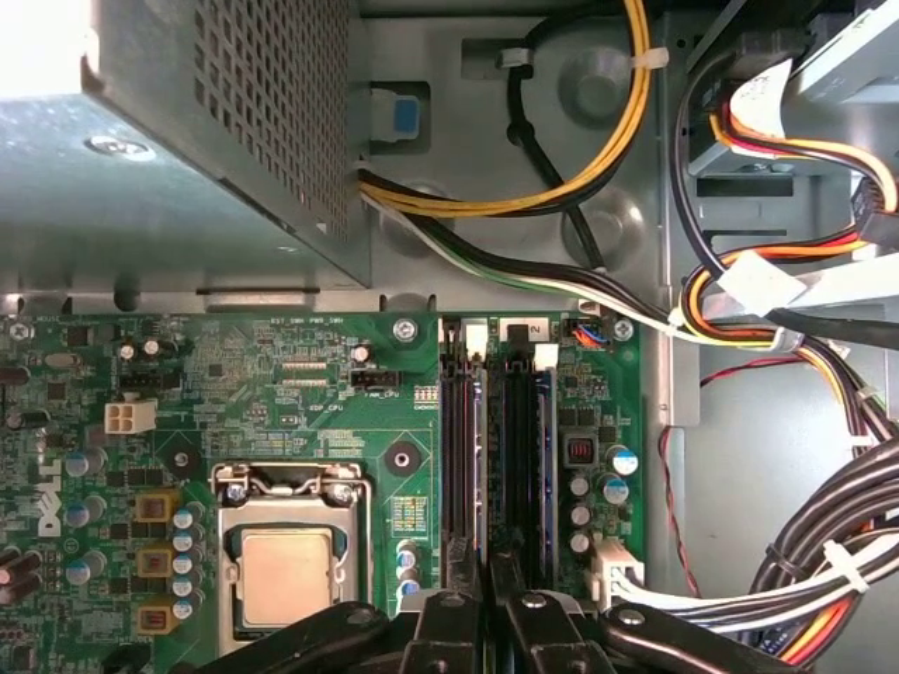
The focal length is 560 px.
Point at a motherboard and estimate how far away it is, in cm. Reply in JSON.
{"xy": [283, 409], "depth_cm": 18.8}
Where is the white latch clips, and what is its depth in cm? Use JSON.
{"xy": [475, 337], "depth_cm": 16.9}
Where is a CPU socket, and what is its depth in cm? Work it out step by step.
Pixel: (288, 563)
Opposite edges: (219, 559), (370, 552)
Span in the image = sqrt((370 - 219)**2 + (559 - 552)**2) = 151 px
Real span ~ 5.0 cm
Depth = focal length * real span / span in the image = 560 * 5.0 / 151 = 18.5 cm
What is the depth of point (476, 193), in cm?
19.9
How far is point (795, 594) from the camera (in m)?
0.132
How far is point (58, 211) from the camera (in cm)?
8.9
